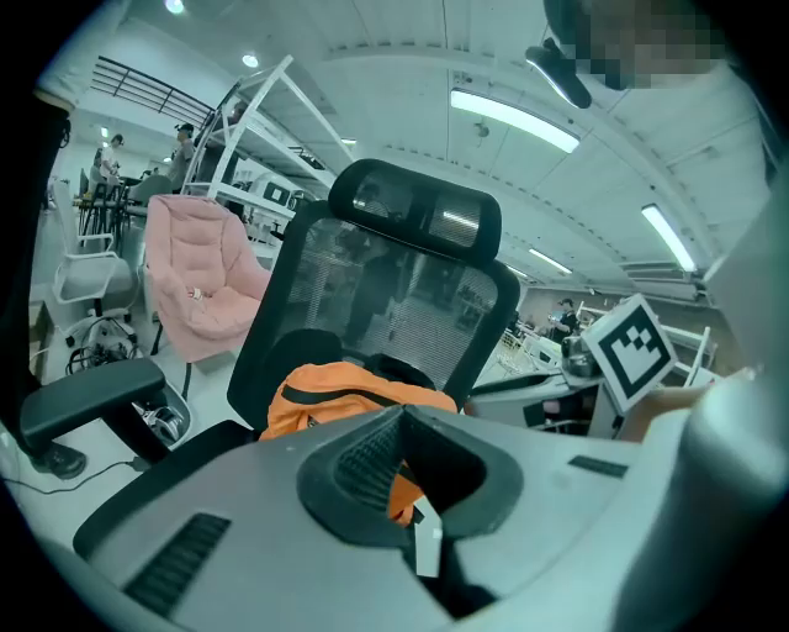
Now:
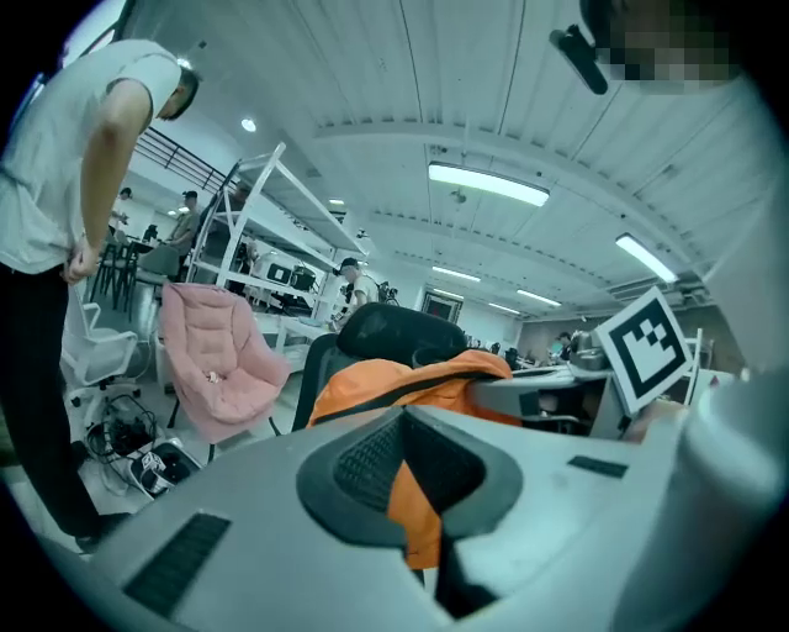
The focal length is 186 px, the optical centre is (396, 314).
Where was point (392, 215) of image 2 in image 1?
[405, 150]
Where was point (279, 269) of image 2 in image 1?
[276, 189]
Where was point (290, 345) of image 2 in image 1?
hidden
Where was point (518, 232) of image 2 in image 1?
[540, 183]
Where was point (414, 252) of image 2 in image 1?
hidden
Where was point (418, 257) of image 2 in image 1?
hidden
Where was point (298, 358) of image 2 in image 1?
hidden
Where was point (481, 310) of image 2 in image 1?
hidden
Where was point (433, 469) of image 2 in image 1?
on the gripper
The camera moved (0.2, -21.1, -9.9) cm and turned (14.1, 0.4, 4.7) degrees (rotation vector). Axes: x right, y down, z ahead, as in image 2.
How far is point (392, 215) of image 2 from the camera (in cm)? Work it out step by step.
In image 1: (405, 150)
Lens distortion: too large to triangulate
Estimated depth ≈ 331.1 cm
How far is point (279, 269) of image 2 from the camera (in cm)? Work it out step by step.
In image 1: (276, 189)
Lens distortion: too large to triangulate
Estimated depth ≈ 148.7 cm
